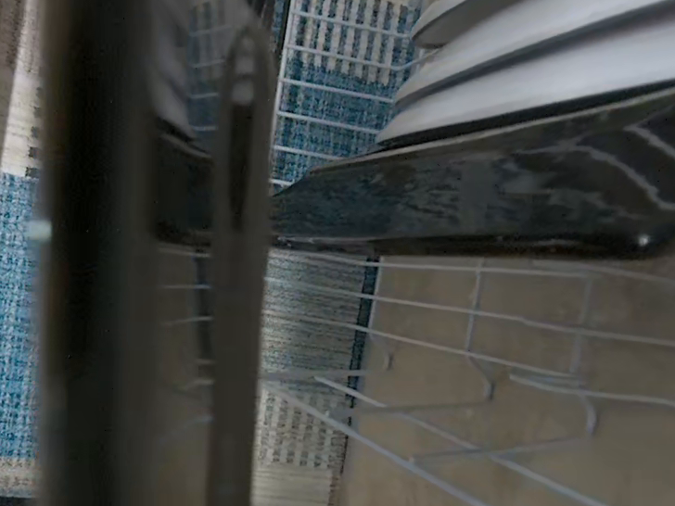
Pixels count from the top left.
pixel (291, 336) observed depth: 0.567 meters
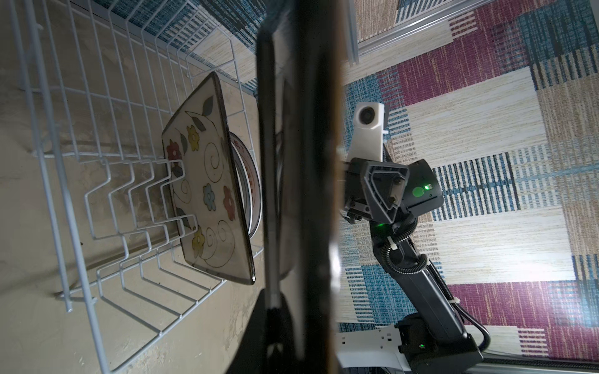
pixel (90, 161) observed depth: 0.283 meters
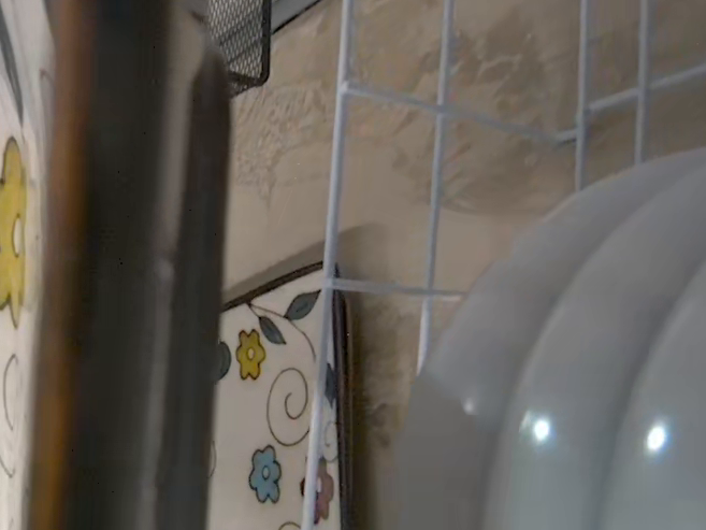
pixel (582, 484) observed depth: 0.156 meters
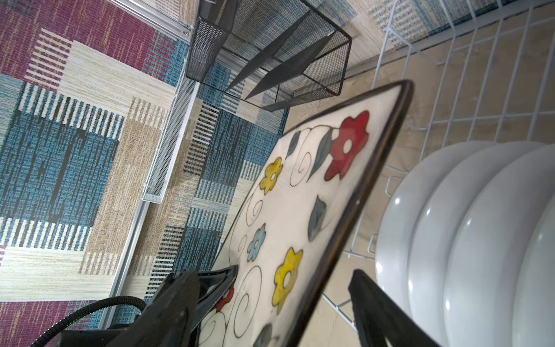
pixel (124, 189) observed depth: 0.613 meters
